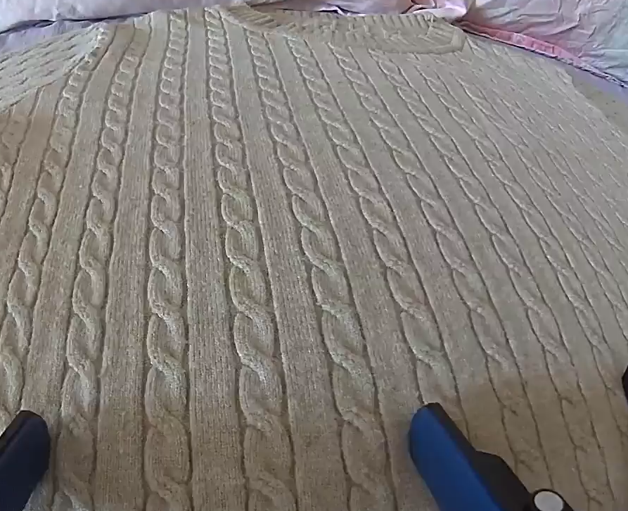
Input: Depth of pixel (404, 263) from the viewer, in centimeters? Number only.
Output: 15.2
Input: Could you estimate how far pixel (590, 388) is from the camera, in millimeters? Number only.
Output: 128
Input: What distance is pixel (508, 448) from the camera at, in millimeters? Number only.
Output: 111
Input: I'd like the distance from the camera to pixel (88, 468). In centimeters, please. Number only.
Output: 9.1
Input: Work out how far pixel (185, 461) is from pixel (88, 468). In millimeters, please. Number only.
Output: 26
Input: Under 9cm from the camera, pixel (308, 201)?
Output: No
